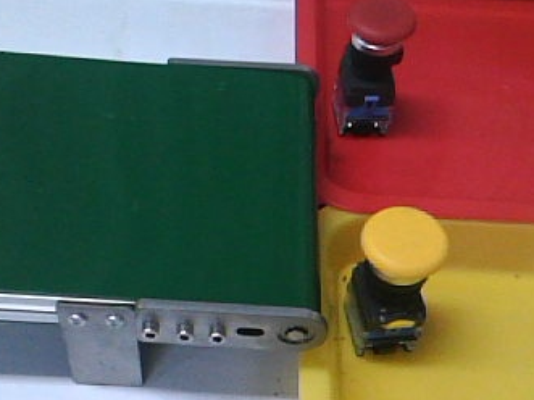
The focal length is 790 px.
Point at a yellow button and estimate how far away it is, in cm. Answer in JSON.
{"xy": [404, 241], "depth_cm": 34.3}
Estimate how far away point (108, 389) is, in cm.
38.3
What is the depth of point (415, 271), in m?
0.336
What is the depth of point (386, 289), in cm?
35.7
